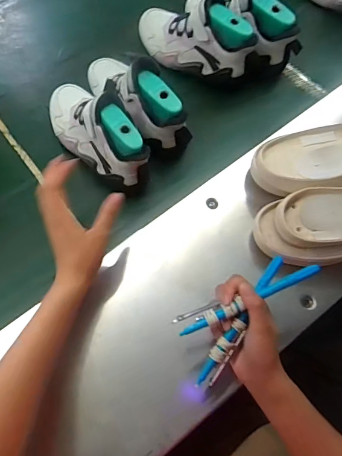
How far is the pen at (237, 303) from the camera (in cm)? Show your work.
Edge pixels: (179, 332), (321, 267)
True span across the line of sight ≈ 16.9 cm
Apparent span = sqrt((321 - 179)^2 + (332 - 267)^2) = 156 px
Focal length ≈ 370 px
Distance = focal length * true span / apparent span = 370 * 16.9 / 156 = 40.1 cm
